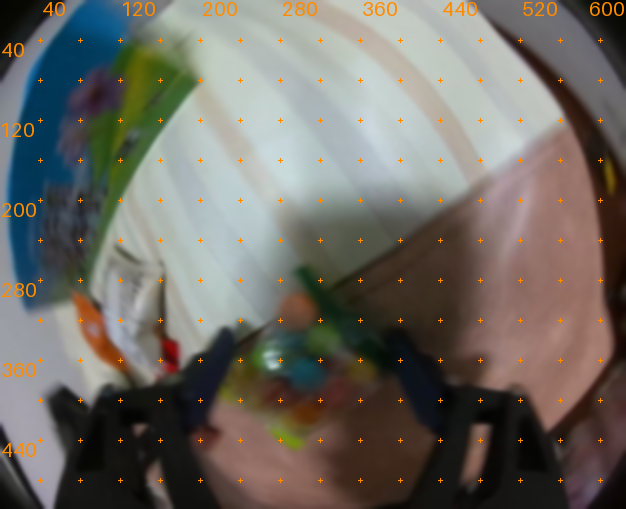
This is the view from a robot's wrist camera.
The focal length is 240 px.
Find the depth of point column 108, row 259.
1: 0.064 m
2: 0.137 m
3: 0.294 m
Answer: 2
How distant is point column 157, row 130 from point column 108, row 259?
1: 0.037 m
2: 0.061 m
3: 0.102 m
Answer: 3
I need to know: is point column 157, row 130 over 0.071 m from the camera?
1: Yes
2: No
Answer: 1
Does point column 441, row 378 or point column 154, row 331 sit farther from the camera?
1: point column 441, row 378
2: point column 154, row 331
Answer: 2
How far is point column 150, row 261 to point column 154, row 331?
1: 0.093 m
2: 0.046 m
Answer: 2
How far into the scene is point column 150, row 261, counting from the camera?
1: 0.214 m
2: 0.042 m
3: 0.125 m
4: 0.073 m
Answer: 3
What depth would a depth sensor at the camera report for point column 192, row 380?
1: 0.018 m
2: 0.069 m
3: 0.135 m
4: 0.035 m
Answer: 2
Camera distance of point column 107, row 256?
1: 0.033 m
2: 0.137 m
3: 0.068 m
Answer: 2
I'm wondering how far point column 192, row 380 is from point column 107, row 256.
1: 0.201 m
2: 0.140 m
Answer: 2
